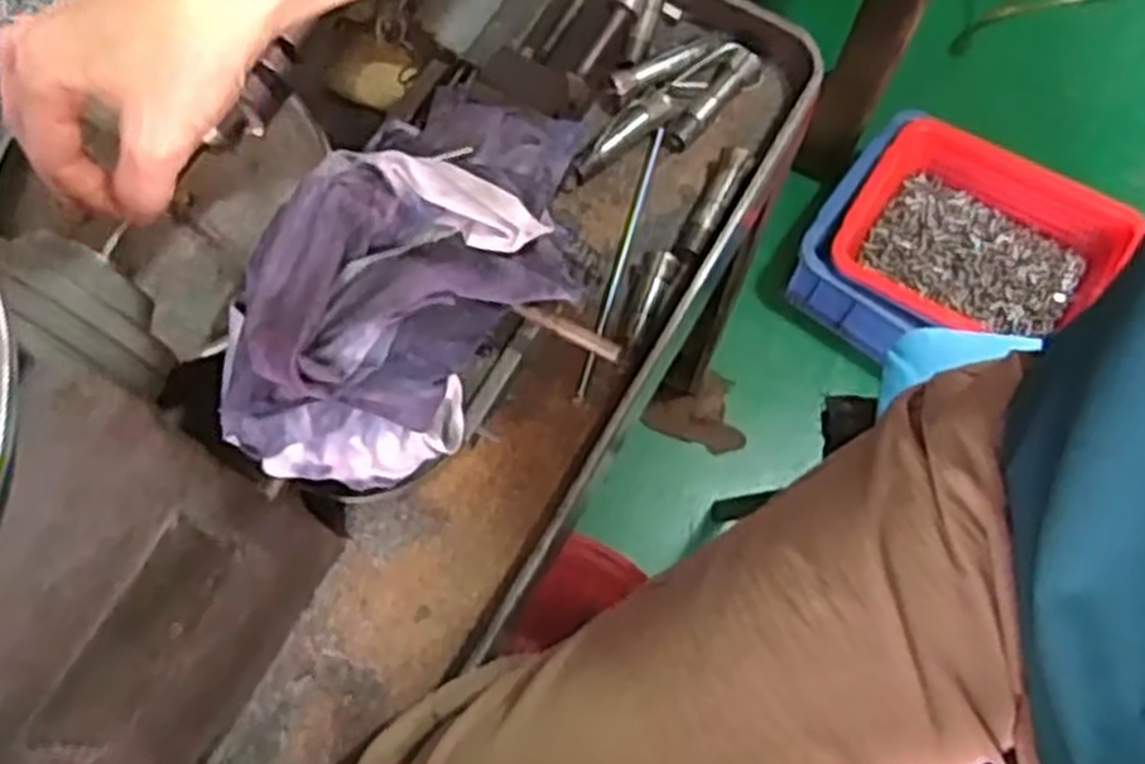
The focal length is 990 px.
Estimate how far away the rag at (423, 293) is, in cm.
38.3
